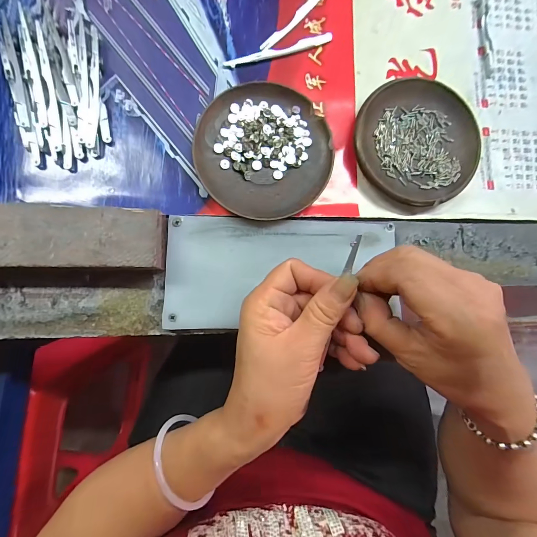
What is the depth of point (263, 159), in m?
0.249
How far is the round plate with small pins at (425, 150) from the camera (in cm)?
27.1
